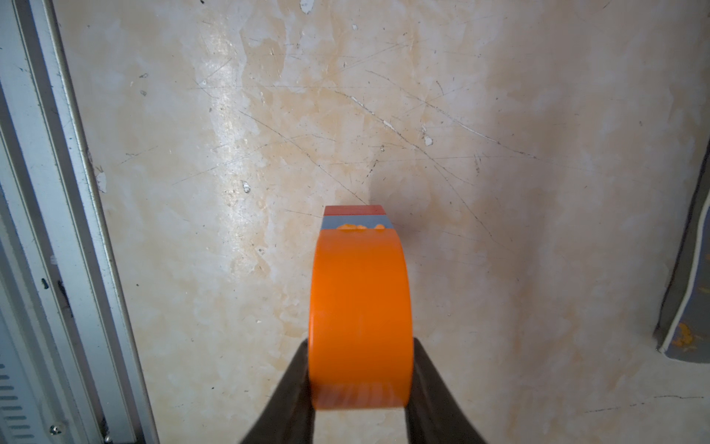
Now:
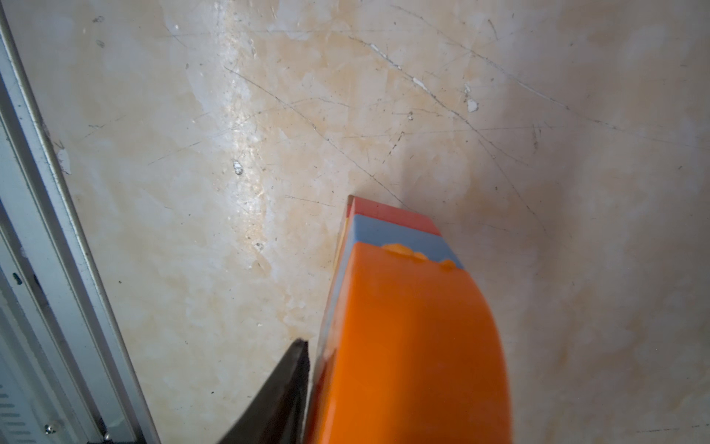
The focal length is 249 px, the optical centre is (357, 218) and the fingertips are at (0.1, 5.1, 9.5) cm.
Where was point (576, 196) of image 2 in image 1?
[512, 208]
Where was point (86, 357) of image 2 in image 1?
[98, 357]
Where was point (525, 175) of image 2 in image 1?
[472, 192]
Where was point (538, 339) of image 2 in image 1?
[495, 328]
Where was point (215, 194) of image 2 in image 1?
[226, 209]
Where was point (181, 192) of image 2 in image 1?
[198, 207]
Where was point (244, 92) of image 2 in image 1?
[254, 130]
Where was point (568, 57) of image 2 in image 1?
[495, 107]
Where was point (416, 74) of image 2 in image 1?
[385, 118]
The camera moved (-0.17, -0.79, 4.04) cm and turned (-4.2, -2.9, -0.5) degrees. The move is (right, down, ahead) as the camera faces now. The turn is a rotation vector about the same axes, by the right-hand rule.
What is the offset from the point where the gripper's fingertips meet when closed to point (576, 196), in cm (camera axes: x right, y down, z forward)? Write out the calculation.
In image 1: (512, 208)
Lens distortion: small
Without the rotation = (512, 208) rotated by (4.2, 2.9, 0.5) degrees = (531, 190)
Disparity in x = 531 − 576 = -45 px
Pixels from centre = 531 − 357 = 174 px
Depth = (focal length × move right − pixels from centre × move ahead) / disparity = (249 × (-0.17) − 174 × 4.04) / (-45) = (-42.33 − 702.96) / (-45) = -745.29 / (-45) = 16.6 cm
Right of the camera = (x − centre x) × depth / focal length = (576 − 357) × 16.6 / 249 = 14.6 cm
Down from the camera = (y − centre y) × depth / focal length = (196 − 218) × 16.6 / 249 = -1.5 cm
From the fingertips = (right, down, depth) − fingertips = (14.6, -1.5, 16.6) − (0.1, 5.1, 9.5) = (14.5, -6.6, 7.1) cm
Would closing now pinch that exact spot? no
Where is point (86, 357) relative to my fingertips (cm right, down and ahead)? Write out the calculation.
In image 1: (98, 357)
Lens distortion: small
Without the rotation = (98, 357) rotated by (4.2, 2.9, 0.5) degrees = (130, 326)
Disparity in x = 130 − 86 = 44 px
Pixels from centre = 130 − 357 = -227 px
Depth = (focal length × move right − pixels from centre × move ahead) / disparity = (249 × (-0.17) − (-227) × 4.04) / 44 = (-42.33 − (-917.08)) / 44 = 874.75 / 44 = 19.9 cm
Right of the camera ≈ -21.7 cm
Down from the camera ≈ 10.4 cm
From the fingertips = (right, down, depth) − fingertips = (-21.7, 10.4, 19.9) − (0.1, 5.1, 9.5) = (-21.8, 5.3, 10.4) cm
Would closing now pinch that exact spot? no
